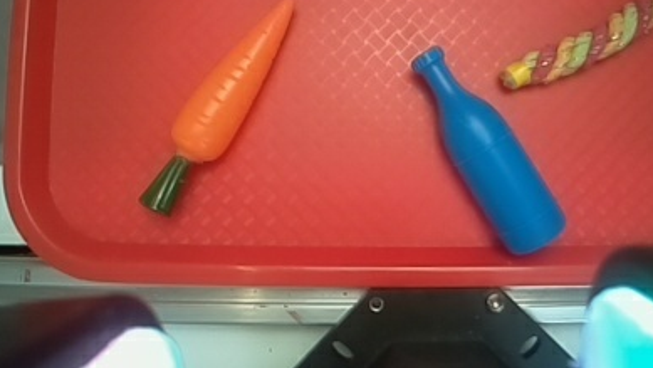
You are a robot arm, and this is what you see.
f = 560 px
Is a bottle in the frame? (yes/no) yes
